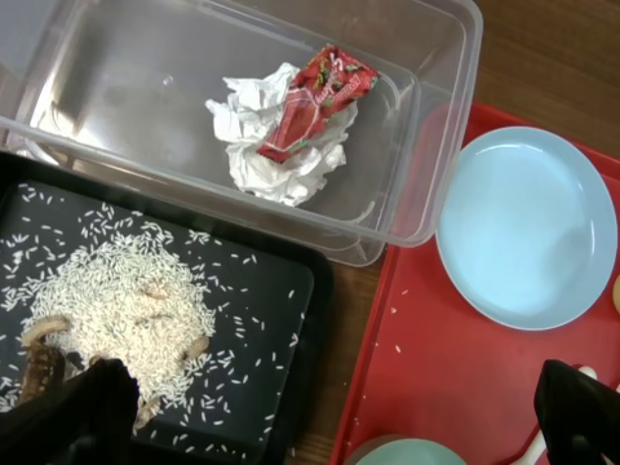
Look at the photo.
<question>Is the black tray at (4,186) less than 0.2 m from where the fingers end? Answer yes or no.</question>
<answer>no</answer>
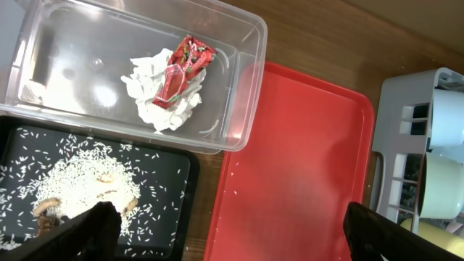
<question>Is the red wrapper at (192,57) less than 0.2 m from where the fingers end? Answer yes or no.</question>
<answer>no</answer>
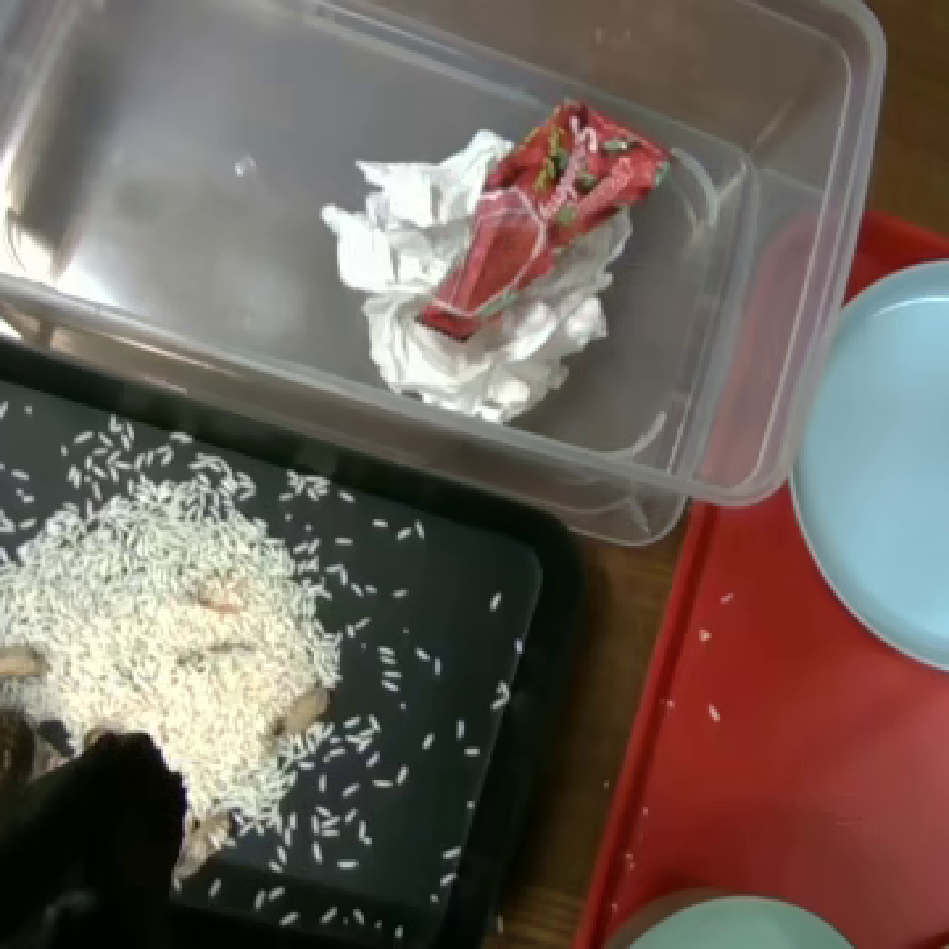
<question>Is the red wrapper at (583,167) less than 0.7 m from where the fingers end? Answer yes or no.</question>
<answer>yes</answer>
